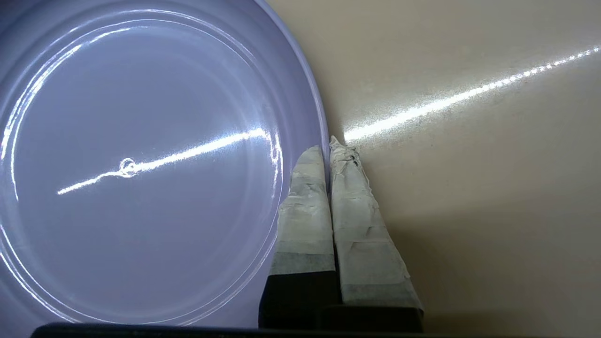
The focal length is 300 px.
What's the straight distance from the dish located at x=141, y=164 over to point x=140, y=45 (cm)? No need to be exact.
About 7 cm.

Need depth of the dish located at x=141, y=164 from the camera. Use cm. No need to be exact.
About 18 cm.

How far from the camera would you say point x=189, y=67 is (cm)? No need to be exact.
About 18 cm.

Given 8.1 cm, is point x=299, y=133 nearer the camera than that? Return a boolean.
False

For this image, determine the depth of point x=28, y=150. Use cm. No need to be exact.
About 19 cm.

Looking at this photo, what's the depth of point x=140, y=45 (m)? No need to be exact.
About 0.18 m.

